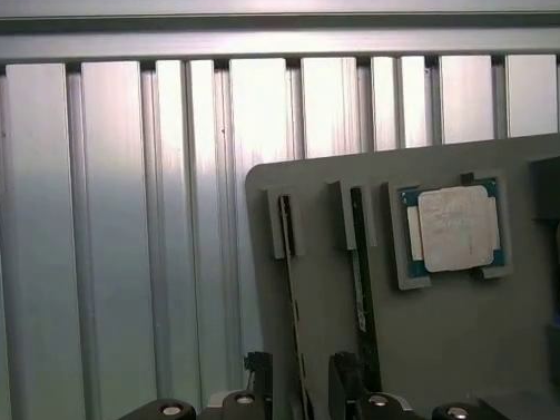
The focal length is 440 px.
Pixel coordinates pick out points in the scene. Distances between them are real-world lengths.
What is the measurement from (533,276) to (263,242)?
15.5 cm

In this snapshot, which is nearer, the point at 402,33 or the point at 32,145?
the point at 32,145

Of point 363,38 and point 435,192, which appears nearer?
point 435,192

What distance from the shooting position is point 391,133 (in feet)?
0.831

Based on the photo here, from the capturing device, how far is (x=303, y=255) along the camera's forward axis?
23.8 centimetres

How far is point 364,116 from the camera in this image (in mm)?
253

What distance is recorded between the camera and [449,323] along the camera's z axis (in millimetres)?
245

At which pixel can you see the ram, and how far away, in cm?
(293, 295), 22.9 cm

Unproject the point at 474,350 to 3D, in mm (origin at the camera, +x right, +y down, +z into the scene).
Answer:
(110, 79, 246)

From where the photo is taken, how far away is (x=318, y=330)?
237 mm

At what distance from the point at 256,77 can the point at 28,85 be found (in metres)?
0.124

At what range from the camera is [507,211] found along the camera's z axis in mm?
238

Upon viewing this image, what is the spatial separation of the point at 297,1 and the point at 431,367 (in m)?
0.217

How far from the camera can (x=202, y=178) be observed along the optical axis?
0.792 feet

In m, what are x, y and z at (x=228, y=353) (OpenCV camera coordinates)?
(-0.028, 0.080, 0.238)

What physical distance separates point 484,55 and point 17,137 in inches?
10.50

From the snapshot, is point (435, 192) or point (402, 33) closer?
point (435, 192)

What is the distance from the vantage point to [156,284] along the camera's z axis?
0.236 metres
